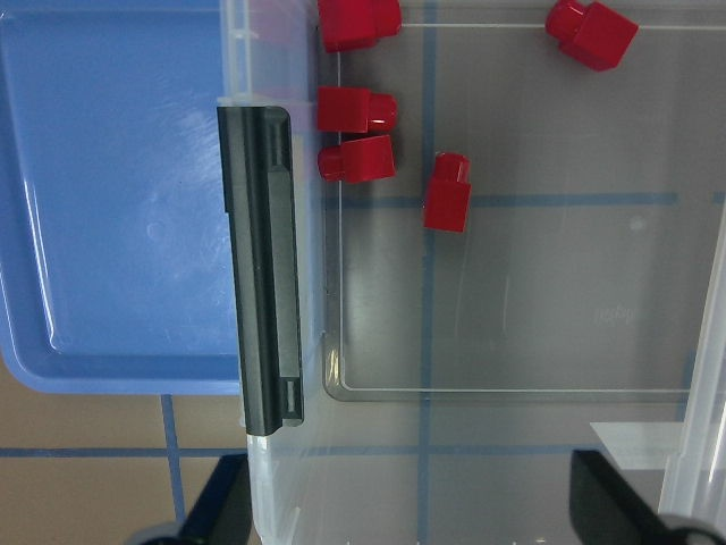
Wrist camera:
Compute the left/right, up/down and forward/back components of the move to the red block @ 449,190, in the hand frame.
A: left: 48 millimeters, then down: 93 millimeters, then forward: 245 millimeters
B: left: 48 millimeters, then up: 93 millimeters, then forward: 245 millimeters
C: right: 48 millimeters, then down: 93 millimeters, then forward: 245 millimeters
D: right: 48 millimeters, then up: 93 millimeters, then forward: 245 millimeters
D

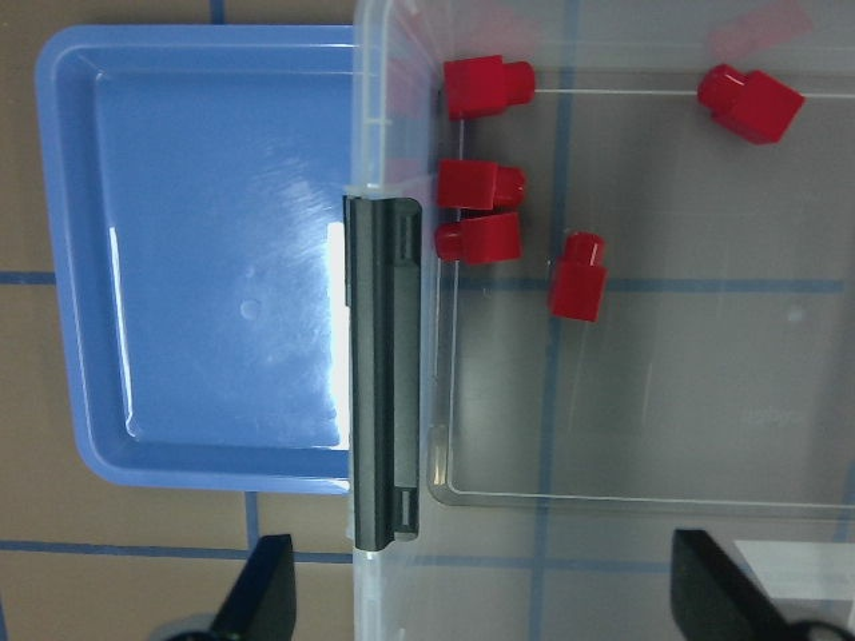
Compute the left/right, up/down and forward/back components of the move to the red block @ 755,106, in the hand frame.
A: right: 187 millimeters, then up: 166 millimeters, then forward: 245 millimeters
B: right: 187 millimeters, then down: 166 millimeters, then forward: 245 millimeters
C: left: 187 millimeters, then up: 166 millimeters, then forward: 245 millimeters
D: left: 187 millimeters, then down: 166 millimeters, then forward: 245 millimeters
A

